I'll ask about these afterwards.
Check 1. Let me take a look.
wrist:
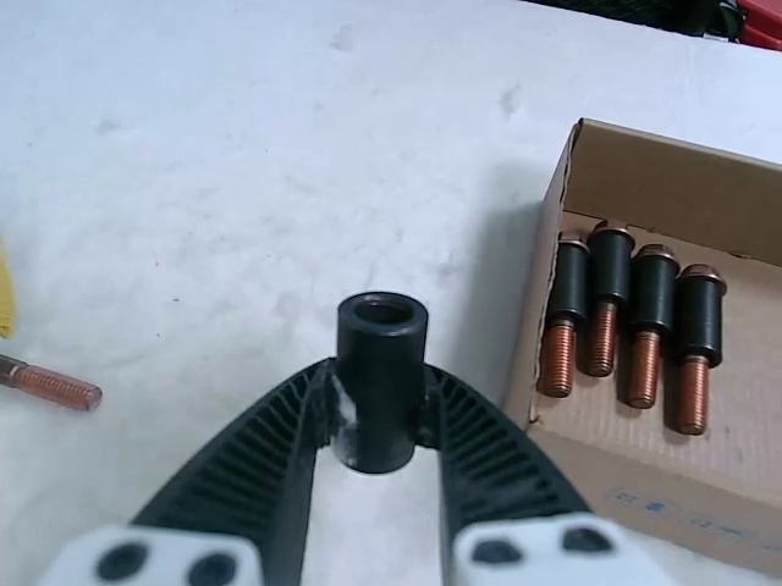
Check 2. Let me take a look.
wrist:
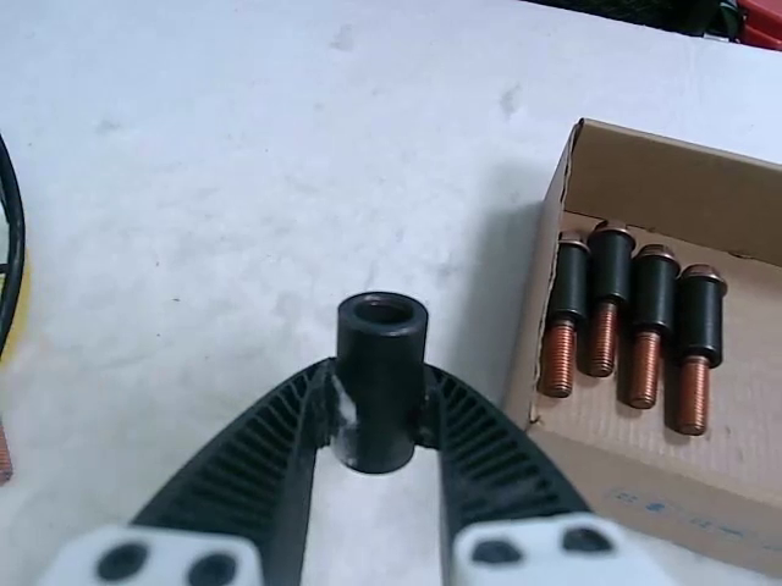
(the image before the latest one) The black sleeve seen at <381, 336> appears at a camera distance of 11 cm.
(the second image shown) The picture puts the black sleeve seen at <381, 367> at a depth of 12 cm.
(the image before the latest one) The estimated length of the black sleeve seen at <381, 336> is 4 cm.
